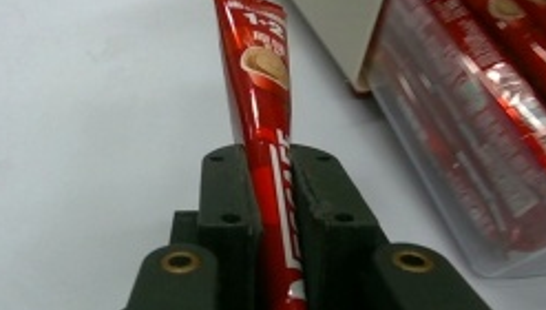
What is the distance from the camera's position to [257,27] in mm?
136

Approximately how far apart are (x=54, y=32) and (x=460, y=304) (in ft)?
0.918

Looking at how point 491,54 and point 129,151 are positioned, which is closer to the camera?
point 491,54

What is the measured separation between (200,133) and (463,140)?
0.387 ft

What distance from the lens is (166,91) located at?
0.253 metres

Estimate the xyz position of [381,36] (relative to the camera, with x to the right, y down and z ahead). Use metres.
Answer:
(0.047, -0.052, 0.215)

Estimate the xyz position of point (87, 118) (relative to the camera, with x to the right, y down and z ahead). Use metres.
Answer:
(-0.094, -0.018, 0.235)

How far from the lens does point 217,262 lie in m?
0.071

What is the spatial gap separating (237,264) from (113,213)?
0.459ft

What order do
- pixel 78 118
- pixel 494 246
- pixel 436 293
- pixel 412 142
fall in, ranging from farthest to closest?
pixel 78 118 > pixel 412 142 > pixel 494 246 > pixel 436 293

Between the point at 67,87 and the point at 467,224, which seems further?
the point at 67,87

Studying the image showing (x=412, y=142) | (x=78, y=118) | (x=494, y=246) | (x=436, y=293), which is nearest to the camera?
(x=436, y=293)

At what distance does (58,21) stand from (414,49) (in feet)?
0.696

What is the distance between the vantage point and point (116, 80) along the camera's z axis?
0.254m

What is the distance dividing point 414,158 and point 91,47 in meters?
0.187

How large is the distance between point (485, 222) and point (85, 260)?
154 millimetres

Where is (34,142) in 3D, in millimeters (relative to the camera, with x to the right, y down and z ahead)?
(-116, -6, 222)

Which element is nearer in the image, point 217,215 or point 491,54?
point 217,215

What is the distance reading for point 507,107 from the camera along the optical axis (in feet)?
0.554

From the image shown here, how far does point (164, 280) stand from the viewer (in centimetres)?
6.6

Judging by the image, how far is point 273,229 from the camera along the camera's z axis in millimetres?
90

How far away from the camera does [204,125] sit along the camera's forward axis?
23.9 cm

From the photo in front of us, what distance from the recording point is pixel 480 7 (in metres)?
0.208
